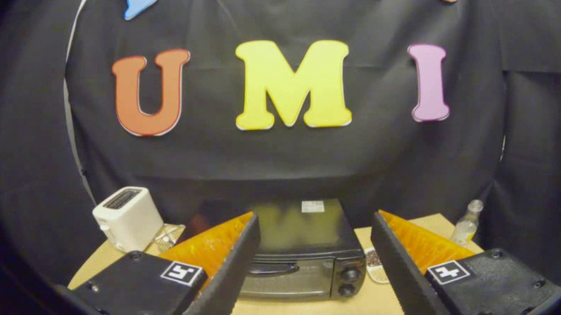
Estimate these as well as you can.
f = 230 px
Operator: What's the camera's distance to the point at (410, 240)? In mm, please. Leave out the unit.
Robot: 101
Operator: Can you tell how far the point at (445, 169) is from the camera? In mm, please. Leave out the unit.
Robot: 725
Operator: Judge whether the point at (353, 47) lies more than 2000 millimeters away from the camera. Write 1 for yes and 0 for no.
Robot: 0
